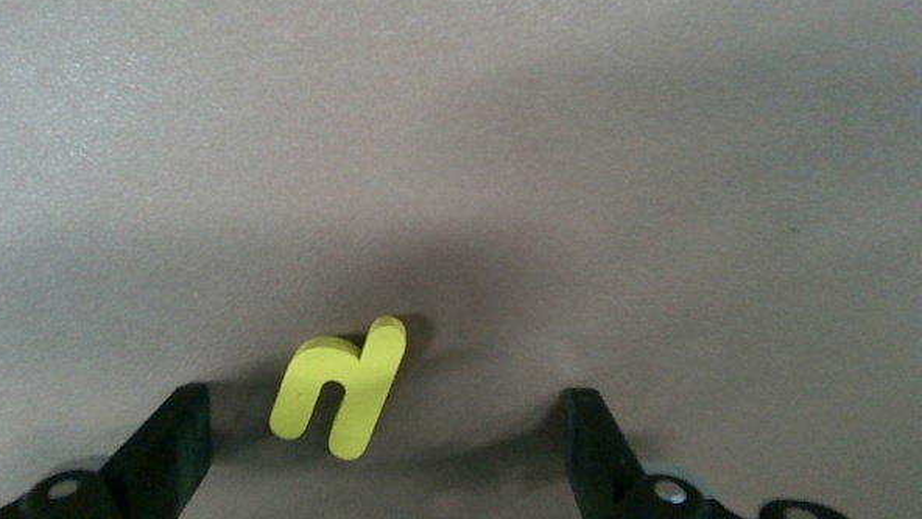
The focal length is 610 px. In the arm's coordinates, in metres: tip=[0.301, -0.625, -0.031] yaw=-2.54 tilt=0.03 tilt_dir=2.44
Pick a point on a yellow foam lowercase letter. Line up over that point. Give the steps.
Yellow foam lowercase letter: pixel (366, 396)
Going straight down, the gripper lands at: (390, 417)
Offset right in the picture: about -0.003 m
Offset up in the picture: about 0.020 m
Picture right, in the arm's axes = (cos(yaw), sin(yaw)) = (cos(-2.54), sin(-2.54)) = (-0.824, -0.566)
Picture up, in the arm's axes = (-sin(yaw), cos(yaw)) = (0.566, -0.824)
Move = offset right * picture right + offset up * picture up = -0.003 * (-0.824, -0.566) + 0.020 * (0.566, -0.824) = (0.014, -0.015) m
Target = tip + move = (0.301, -0.625) + (0.014, -0.015) = (0.315, -0.640) m
Distance to move = sqrt(0.014^2 + (-0.015)^2) = 0.021 m
Lined up to begin with (within 0.02 m)? 0.021 >= 0.02, so no
